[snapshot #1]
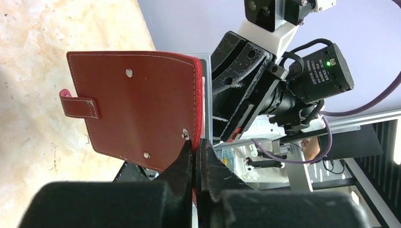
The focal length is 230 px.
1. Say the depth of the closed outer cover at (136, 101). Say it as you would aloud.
sixteen centimetres
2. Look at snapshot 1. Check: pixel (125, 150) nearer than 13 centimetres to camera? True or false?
false
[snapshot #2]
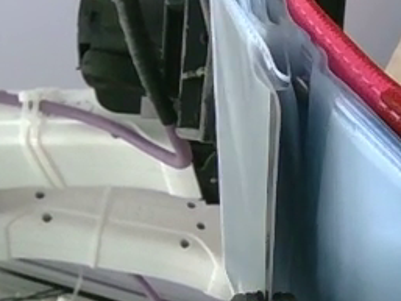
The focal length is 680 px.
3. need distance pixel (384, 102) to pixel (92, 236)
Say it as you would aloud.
forty-two centimetres
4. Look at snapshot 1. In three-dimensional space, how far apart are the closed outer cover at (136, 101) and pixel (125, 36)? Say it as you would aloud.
forty-one centimetres
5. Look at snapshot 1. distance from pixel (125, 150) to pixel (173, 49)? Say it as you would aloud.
sixty centimetres
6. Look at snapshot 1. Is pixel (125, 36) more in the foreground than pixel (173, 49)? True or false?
true
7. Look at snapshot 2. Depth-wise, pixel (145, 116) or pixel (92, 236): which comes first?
pixel (145, 116)
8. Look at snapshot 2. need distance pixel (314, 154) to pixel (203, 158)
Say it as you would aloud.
twenty-eight centimetres
